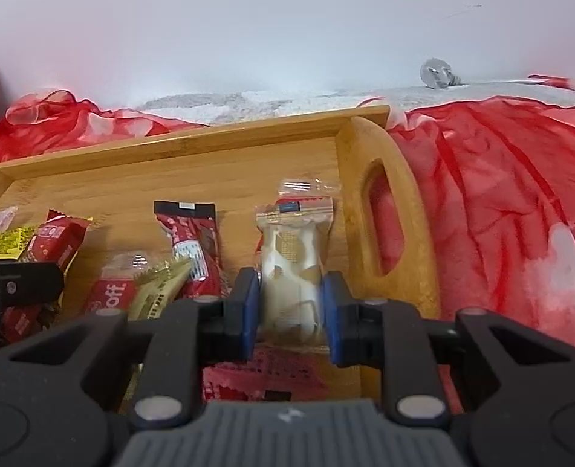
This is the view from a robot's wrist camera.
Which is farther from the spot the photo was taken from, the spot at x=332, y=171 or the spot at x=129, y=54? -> The spot at x=129, y=54.
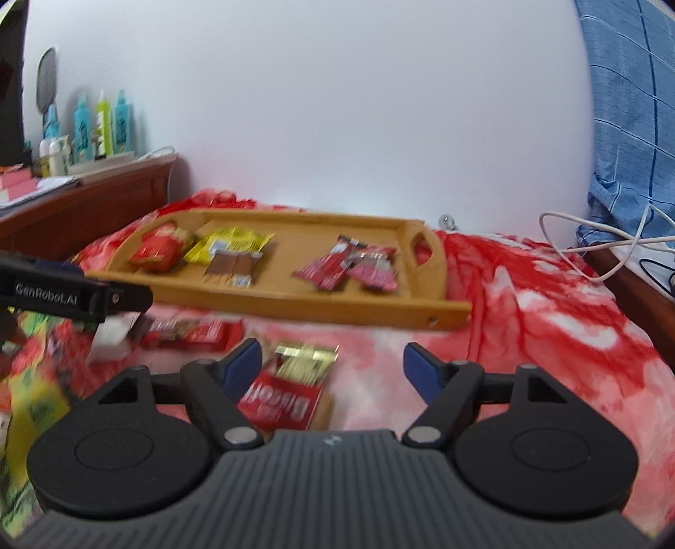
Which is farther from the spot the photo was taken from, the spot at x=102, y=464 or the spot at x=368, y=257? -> The spot at x=368, y=257.
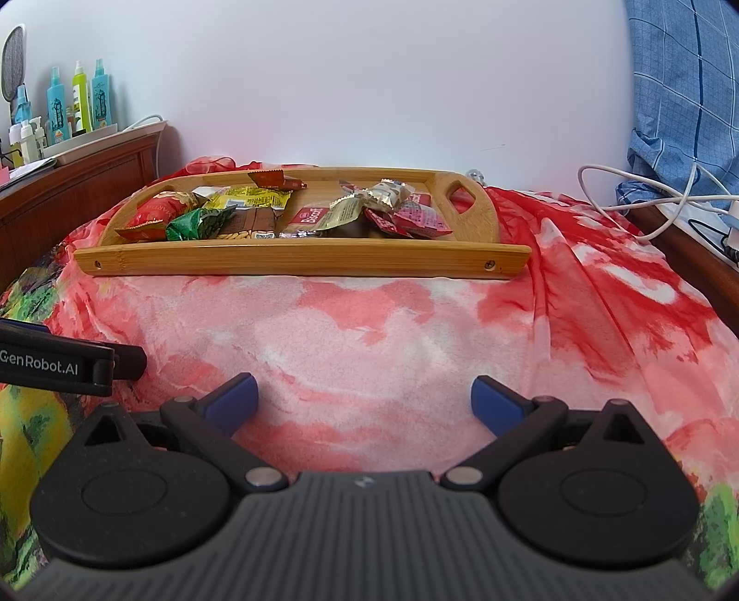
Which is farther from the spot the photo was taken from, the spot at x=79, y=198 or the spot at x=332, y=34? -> The spot at x=332, y=34.
